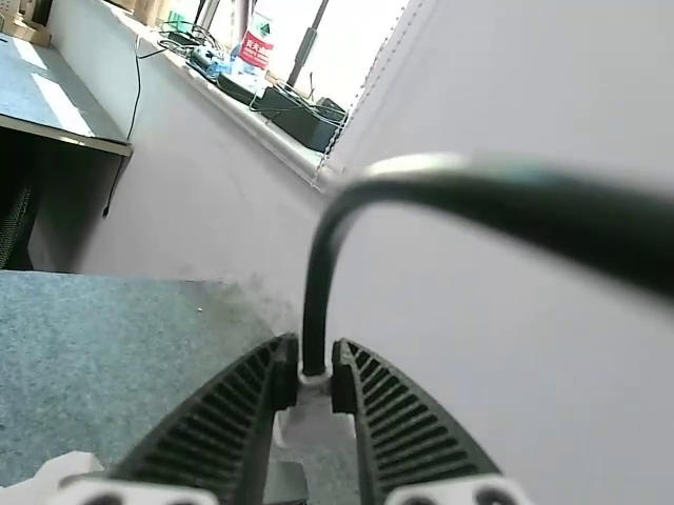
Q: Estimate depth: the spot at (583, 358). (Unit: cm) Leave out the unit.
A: 46.0
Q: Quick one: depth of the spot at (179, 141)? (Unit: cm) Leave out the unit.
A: 107.8
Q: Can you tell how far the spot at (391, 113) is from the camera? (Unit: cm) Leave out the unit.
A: 65.9
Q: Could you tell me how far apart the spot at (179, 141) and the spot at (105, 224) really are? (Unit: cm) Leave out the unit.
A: 43.3
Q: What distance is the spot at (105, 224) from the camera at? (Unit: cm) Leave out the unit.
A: 134.0
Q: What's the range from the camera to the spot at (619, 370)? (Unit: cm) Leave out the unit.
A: 43.7
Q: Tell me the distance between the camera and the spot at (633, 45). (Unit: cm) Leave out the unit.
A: 45.0
